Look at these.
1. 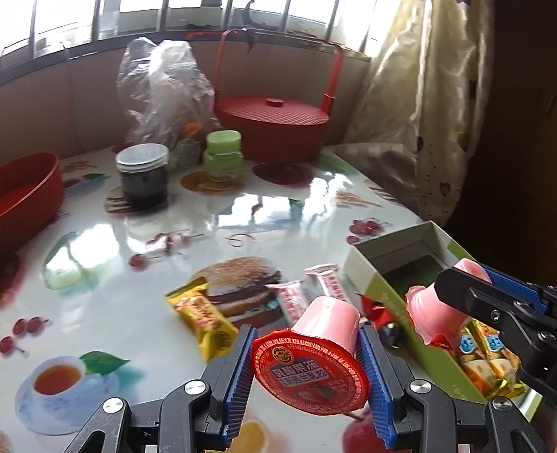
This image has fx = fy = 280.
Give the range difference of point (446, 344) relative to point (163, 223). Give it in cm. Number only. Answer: -18.7
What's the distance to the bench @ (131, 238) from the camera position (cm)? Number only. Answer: 28.9
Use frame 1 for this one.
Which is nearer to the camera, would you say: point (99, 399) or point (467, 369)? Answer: point (99, 399)
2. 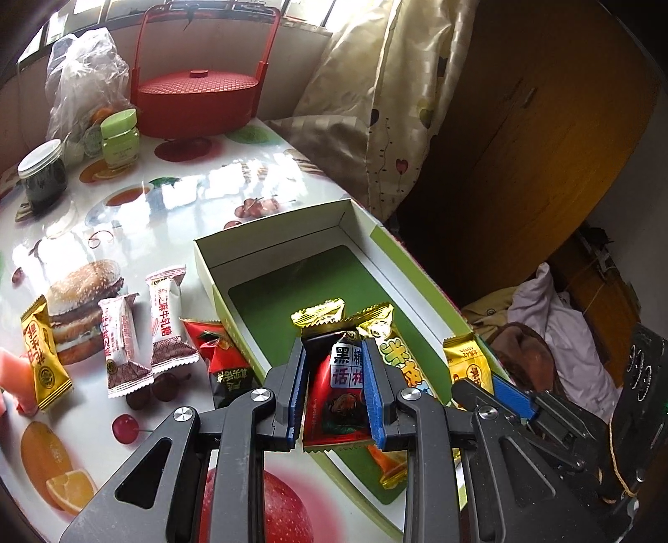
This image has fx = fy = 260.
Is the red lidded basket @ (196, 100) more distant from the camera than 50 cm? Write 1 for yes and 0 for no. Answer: 0
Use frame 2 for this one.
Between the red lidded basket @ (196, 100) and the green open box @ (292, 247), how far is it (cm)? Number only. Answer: 26.3
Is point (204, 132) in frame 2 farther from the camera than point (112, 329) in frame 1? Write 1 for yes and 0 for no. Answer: 1
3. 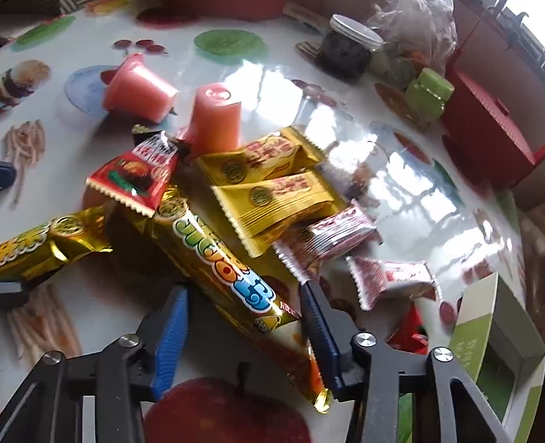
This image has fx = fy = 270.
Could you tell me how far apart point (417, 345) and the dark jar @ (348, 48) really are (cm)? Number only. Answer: 30.9
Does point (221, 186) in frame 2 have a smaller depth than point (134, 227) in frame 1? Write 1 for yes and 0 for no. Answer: 1
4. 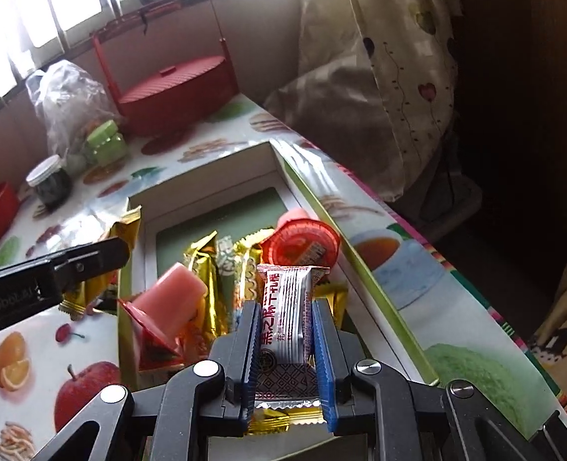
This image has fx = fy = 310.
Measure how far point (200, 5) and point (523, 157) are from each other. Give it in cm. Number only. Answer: 88.5
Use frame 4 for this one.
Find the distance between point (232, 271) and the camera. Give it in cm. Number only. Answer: 20.3
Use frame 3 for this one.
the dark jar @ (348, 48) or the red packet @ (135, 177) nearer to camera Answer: red packet
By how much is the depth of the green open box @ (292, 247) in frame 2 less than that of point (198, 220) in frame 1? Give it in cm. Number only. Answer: 10.7
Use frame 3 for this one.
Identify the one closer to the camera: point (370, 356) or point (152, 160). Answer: point (370, 356)
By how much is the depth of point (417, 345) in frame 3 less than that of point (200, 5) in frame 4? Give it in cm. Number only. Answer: 42.4
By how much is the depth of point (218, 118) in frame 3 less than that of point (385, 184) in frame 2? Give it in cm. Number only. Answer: 45.2
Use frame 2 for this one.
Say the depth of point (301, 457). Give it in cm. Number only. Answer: 12.7
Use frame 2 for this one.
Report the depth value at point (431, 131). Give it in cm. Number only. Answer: 52.6
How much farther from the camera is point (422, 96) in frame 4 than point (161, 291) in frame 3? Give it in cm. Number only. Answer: 40.8
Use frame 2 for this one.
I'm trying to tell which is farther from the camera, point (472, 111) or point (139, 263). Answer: point (472, 111)
